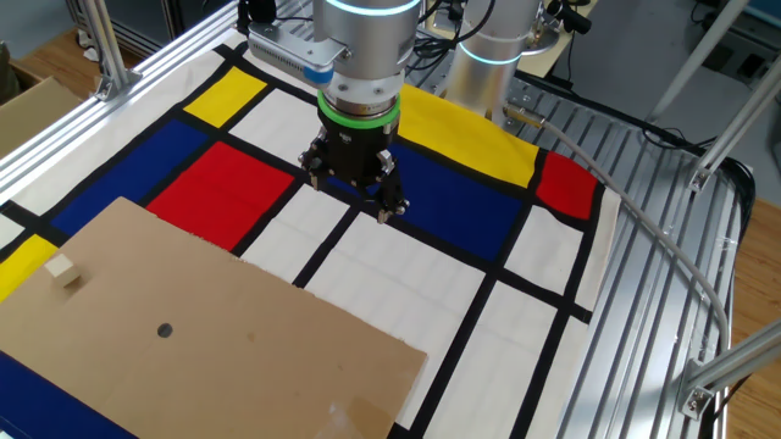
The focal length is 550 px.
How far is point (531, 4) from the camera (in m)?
0.93
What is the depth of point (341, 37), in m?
0.49
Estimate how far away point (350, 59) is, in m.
0.50
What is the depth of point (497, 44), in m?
0.99
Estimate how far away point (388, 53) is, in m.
0.50
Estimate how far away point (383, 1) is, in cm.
45.6
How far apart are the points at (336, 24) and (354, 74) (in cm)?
5.1
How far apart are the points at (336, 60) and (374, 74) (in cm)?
3.7
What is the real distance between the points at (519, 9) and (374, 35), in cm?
53.9
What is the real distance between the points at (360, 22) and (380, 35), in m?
0.02
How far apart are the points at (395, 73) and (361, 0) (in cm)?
9.1
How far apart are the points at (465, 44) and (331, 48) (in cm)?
58.2
